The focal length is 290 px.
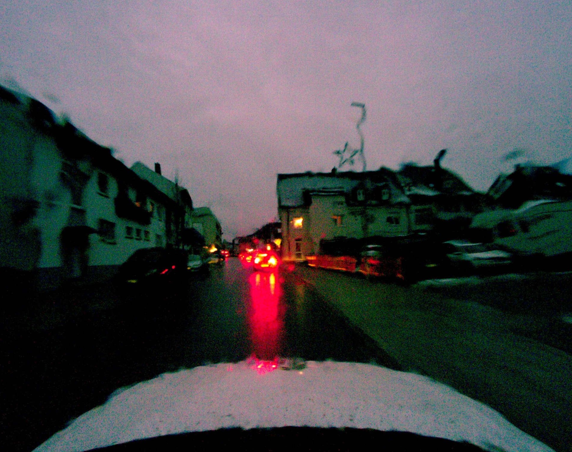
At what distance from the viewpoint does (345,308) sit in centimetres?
718

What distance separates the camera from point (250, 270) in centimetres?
2301

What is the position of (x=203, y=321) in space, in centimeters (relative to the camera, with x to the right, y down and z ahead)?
(-189, 216, 645)

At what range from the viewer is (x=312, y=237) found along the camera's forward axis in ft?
114

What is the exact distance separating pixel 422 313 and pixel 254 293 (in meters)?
5.76

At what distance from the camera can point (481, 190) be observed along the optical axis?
124ft

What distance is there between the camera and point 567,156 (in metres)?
6.04

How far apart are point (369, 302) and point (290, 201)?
28795mm

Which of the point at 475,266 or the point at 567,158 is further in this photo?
the point at 475,266

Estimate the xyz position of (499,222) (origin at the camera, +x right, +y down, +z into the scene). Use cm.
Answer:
(1103, -15, 1517)

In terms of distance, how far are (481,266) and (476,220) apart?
510cm

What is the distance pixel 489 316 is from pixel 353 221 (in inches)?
1196

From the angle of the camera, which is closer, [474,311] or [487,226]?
[474,311]

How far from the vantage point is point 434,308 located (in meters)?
6.72

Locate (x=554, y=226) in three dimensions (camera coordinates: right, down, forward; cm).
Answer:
(1139, 4, 1250)

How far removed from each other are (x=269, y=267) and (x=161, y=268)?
436 inches

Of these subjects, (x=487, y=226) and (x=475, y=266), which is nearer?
(x=475, y=266)

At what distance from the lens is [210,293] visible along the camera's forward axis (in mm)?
10485

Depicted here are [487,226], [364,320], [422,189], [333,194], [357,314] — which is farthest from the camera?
[422,189]

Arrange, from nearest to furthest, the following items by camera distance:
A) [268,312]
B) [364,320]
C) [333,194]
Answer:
1. [364,320]
2. [268,312]
3. [333,194]

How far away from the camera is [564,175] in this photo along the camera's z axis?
6092 mm

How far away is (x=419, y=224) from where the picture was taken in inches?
1481

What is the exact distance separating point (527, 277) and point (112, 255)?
68.9 ft
